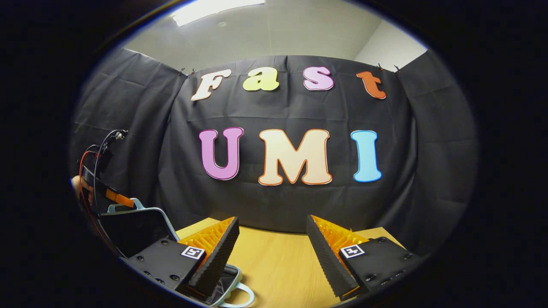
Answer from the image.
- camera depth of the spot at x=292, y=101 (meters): 0.721
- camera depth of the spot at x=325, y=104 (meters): 0.684
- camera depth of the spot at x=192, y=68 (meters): 0.932
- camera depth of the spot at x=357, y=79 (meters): 0.653
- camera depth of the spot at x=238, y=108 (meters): 0.737
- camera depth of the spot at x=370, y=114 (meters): 0.629
